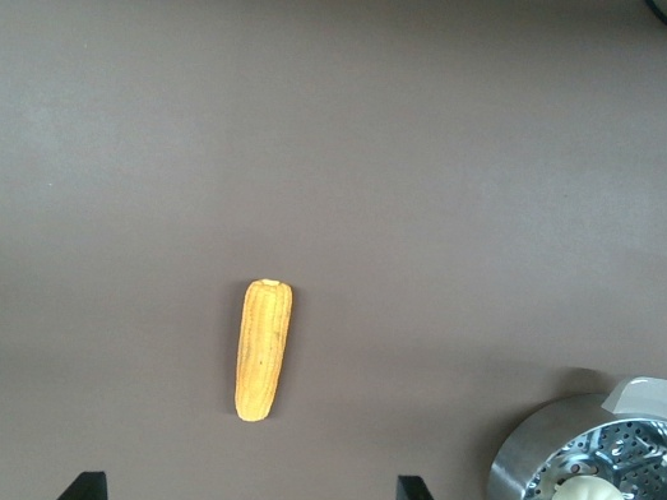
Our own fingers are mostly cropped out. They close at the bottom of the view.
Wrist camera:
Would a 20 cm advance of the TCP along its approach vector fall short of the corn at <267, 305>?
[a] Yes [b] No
[a] Yes
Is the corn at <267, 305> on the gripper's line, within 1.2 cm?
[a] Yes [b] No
[b] No
